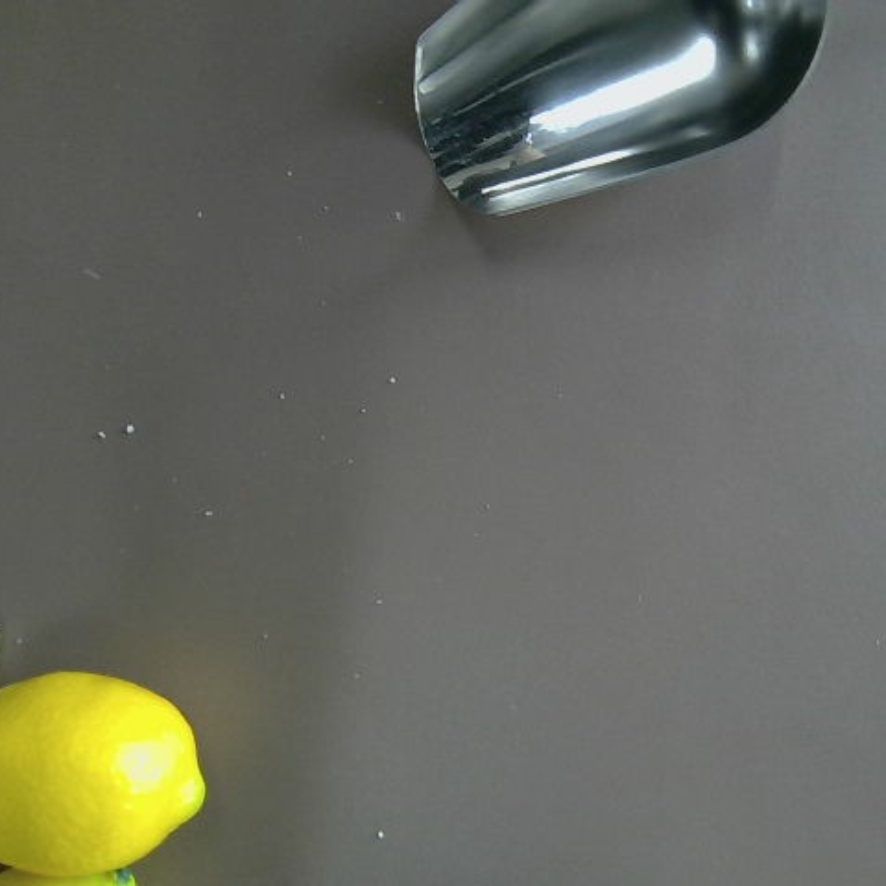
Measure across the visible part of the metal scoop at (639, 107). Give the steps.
Physical size ≈ 13.2 cm
Edges: (414, 107), (781, 107)
Size in the image = 781 − 414 = 367 px
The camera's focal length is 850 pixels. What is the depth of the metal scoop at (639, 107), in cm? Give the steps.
Depth = focal length × physical size ÷ size in the image = 850 × 13.2 ÷ 367 = 30.6 cm
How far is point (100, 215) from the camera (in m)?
0.327
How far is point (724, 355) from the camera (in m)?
0.335
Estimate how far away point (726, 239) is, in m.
0.332
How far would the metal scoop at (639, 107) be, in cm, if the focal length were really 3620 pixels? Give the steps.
Depth = focal length × physical size ÷ size in the image = 3620 × 13.2 ÷ 367 = 130.2 cm
